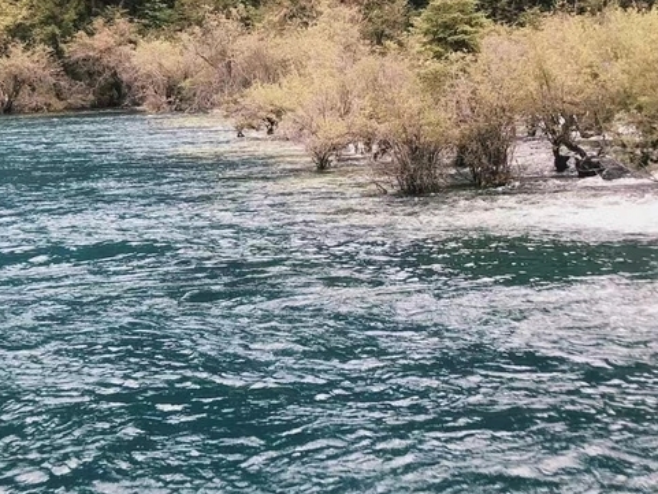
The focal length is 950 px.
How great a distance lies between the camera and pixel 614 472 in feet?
28.7

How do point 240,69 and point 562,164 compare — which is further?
point 240,69

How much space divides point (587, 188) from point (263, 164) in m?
11.5

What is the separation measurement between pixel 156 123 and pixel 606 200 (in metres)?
32.4

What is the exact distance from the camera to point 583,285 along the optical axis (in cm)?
1517

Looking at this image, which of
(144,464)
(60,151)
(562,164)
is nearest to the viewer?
(144,464)

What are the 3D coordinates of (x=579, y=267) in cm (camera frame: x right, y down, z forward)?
(417, 32, 1630)

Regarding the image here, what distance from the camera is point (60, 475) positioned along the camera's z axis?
28.9 feet

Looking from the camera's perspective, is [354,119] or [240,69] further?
[240,69]

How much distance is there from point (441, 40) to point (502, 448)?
2323cm

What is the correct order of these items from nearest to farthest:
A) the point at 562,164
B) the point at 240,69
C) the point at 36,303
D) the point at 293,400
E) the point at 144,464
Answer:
the point at 144,464
the point at 293,400
the point at 36,303
the point at 562,164
the point at 240,69

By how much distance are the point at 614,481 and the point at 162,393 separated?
4.99 metres

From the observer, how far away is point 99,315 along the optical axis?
14097mm

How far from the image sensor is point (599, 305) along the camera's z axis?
46.0 ft

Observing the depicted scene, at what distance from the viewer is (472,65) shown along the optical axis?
24.7 metres

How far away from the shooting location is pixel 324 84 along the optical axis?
102 feet

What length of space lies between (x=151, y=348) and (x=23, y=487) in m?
4.11

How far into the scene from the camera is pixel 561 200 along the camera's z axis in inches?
898

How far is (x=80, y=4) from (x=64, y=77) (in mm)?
5947

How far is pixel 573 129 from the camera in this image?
26794 millimetres

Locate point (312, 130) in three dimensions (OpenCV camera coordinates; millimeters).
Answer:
(-576, -3938, 31940)

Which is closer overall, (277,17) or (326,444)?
(326,444)

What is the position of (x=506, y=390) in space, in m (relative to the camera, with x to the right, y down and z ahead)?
(1.96, 1.58, 10.84)
